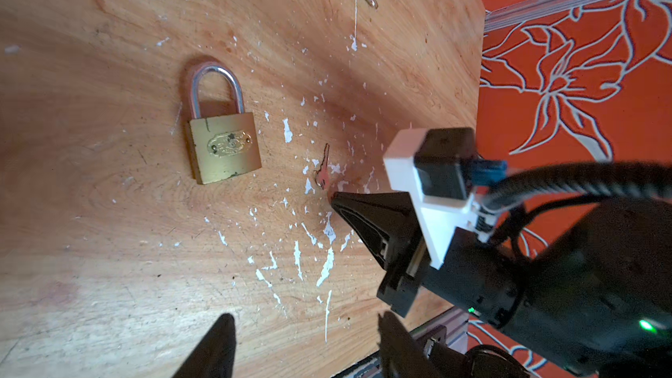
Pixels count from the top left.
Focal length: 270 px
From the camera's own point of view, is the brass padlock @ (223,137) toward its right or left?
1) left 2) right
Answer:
1)
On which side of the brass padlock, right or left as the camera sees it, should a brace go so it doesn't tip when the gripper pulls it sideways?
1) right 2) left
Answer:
1)
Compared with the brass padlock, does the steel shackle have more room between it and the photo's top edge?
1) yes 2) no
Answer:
2)
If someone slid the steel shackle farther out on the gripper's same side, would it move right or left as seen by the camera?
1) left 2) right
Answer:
1)
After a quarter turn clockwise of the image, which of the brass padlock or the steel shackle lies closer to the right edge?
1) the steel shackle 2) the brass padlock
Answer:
1)
